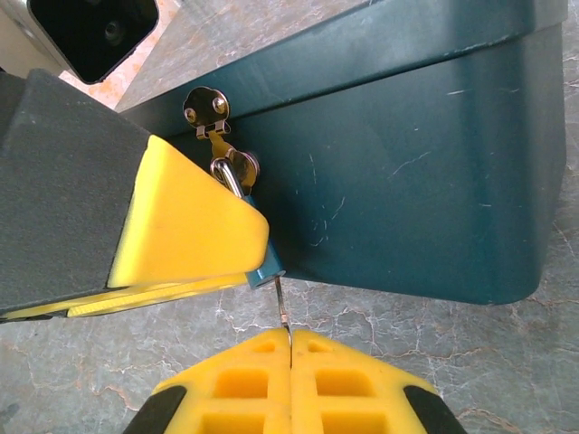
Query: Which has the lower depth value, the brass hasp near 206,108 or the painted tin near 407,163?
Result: Closer: the painted tin
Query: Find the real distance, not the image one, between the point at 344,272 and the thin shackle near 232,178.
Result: About 0.043 metres, straight-line.
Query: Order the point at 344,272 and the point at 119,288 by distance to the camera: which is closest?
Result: The point at 119,288 is closer to the camera.
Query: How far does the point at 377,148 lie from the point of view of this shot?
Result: Estimated at 0.084 metres.
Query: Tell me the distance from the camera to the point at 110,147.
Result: Depth: 0.077 metres.
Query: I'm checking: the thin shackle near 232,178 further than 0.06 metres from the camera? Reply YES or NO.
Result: YES
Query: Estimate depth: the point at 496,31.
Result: The camera is 0.063 metres from the point at 496,31.
